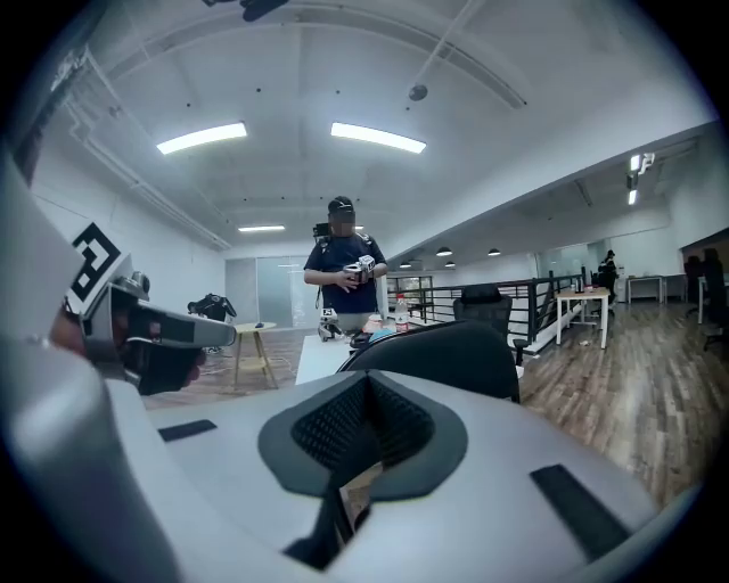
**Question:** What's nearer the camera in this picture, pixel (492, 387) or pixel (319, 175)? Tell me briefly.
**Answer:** Of pixel (492, 387) and pixel (319, 175), the lower depth value goes to pixel (492, 387).

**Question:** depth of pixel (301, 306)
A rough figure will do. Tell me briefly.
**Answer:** Pixel (301, 306) sits 5.5 meters from the camera.

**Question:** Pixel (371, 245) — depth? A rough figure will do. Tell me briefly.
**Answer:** Measured from the camera, pixel (371, 245) is 1.3 meters away.

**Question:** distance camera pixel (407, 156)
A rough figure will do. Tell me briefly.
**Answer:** In this image, the depth of pixel (407, 156) is roughly 3.1 meters.

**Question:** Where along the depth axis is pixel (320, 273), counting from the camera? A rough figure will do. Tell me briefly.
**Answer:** The depth of pixel (320, 273) is 1.2 meters.

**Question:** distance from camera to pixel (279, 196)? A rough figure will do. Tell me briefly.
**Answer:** Pixel (279, 196) lies at roughly 4.3 meters from the camera.

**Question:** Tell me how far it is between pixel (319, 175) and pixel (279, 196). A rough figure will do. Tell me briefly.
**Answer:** A string stretched from pixel (319, 175) to pixel (279, 196) would measure 1.5 meters.

